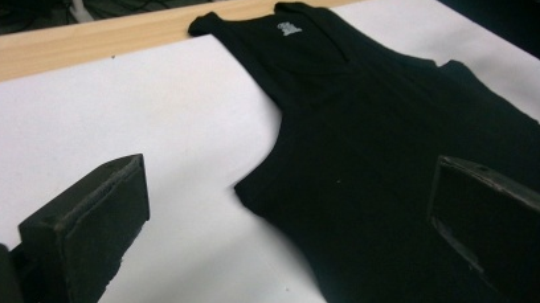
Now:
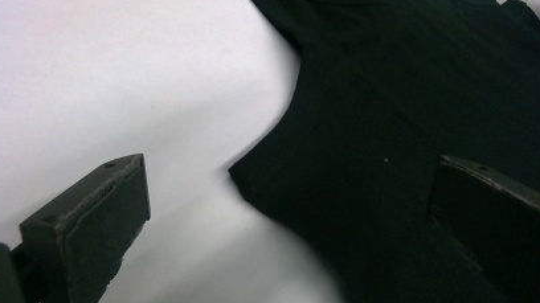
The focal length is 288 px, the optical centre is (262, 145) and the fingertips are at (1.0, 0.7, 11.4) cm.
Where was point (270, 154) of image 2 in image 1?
[260, 177]
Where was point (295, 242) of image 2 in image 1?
[284, 241]
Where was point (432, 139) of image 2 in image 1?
[374, 167]
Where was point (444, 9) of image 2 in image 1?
[395, 72]
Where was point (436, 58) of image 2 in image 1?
[384, 110]
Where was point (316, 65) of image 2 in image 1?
[293, 120]
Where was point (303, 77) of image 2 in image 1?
[284, 128]
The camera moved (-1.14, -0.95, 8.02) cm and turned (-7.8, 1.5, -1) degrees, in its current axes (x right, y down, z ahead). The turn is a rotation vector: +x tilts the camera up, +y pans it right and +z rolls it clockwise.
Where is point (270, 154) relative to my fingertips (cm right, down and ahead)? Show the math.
Match in image 1: (260, 177)
Lens distortion: small
With the camera's turn undone = (260, 177) rotated by (7.8, -1.5, 1) degrees = (252, 138)
Shift in x = 252 − 270 = -18 px
Pixels from centre = 252 − 262 = -10 px
Depth = (focal length × move right − pixels from centre × move ahead) ÷ shift = (288 × (-1.14) − (-10) × 8.02) ÷ (-18) = (-328.32 − (-80.2)) ÷ (-18) = -248.12 ÷ (-18) = 13.8 cm
Right of the camera = (x − centre x) × depth ÷ focal length = (270 − 262) × 13.8 ÷ 288 = 0.4 cm
Down from the camera = (y − centre y) × depth ÷ focal length = (154 − 145) × 13.8 ÷ 288 = 0.4 cm
Offset = (right, down, depth) − fingertips = (0.4, 0.4, 13.8) − (1.0, 0.7, 11.4) = (-0.6, -0.3, 2.4) cm
Between the fingers? no
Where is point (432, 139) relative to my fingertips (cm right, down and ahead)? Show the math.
Match in image 1: (374, 167)
Lens distortion: small
With the camera's turn undone = (374, 167) rotated by (7.8, -1.5, 1) degrees = (365, 130)
Shift in x = 365 − 432 = -67 px
Pixels from centre = 365 − 262 = 103 px
Depth = (focal length × move right − pixels from centre × move ahead) ÷ shift = (288 × (-1.14) − 103 × 8.02) ÷ (-67) = (-328.32 − 826.06) ÷ (-67) = -1154.38 ÷ (-67) = 17.2 cm
Right of the camera = (x − centre x) × depth ÷ focal length = (432 − 262) × 17.2 ÷ 288 = 10.2 cm
Down from the camera = (y − centre y) × depth ÷ focal length = (139 − 145) × 17.2 ÷ 288 = -0.4 cm
Offset = (right, down, depth) − fingertips = (10.2, -0.4, 17.2) − (1.0, 0.7, 11.4) = (9.2, -1.1, 5.8) cm
Between the fingers? no
